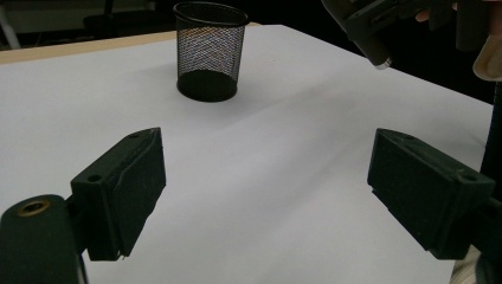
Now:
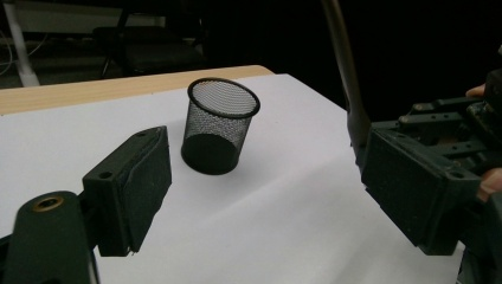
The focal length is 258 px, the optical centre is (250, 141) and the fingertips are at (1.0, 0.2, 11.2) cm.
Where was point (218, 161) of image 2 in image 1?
[215, 90]
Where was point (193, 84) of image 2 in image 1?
[178, 5]
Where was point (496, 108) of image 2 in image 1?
out of view
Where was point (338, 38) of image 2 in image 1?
out of view
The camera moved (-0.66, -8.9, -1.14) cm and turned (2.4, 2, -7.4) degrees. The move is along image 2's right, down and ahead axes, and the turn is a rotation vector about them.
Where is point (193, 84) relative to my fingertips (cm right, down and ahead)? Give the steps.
Match in image 1: (178, 5)
Lens distortion: small
With the camera's turn undone = (178, 5) rotated by (-2.4, -2, 7.4) degrees = (187, 9)
Parallax in y = 9 - 84 = -75 px
Pixels from centre = 9 - 141 = -132 px
Depth = (focal length * move down - pixels from centre * move ahead) / parallax = (258 * (-8.9) - (-132) * (-1.14)) / (-75) = (-2296.2 - 150.48) / (-75) = -2446.68 / (-75) = 32.6 cm
Right of the camera = (x - centre x) * depth / focal length = (193 - 250) * 32.6 / 258 = -7.2 cm
Down from the camera = (y - centre y) * depth / focal length = (84 - 141) * 32.6 / 258 = -7.2 cm
From the fingertips = (right, down, depth) - fingertips = (-7.2, -7.2, 32.6) - (1.0, 0.2, 11.2) = (-8.2, -7.4, 21.4) cm
Between the fingers? no
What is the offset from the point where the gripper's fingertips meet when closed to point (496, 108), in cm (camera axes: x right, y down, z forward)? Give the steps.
Match in image 1: out of view, so can't triangulate
Depth by eye ≈ 20.0 cm
Right of the camera ≈ 19.3 cm
Down from the camera ≈ -2.6 cm
From the fingertips = (right, down, depth) - fingertips = (19.3, -2.6, 20.0) - (1.0, 0.2, 11.2) = (18.3, -2.8, 8.8) cm
Between the fingers? no
